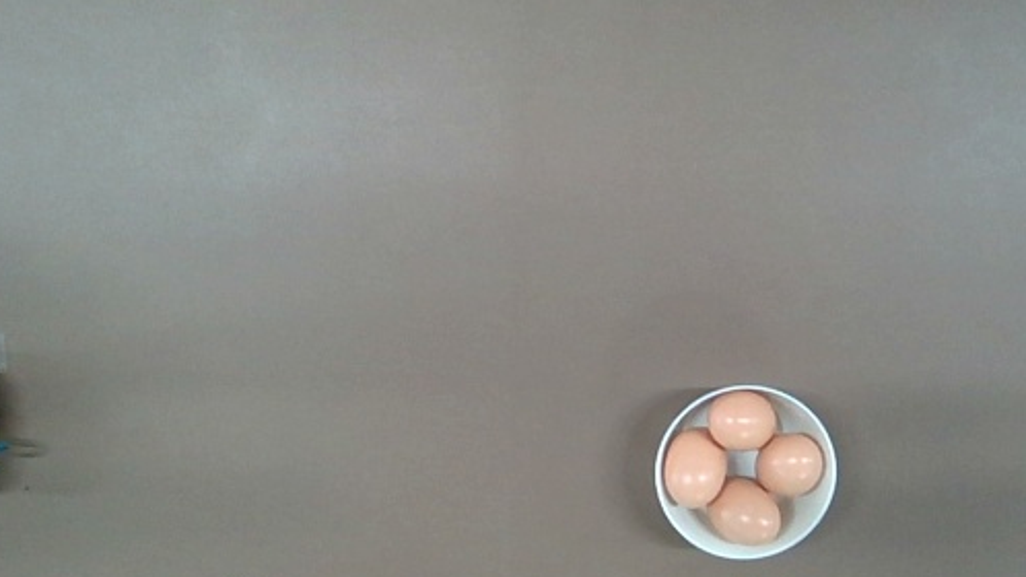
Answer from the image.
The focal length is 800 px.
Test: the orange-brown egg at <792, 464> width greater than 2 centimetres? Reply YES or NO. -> YES
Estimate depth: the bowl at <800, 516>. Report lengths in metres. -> 0.533 metres
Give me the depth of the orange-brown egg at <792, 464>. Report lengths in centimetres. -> 51.8 centimetres
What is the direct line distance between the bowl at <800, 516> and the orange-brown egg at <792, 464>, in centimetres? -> 4.1 centimetres
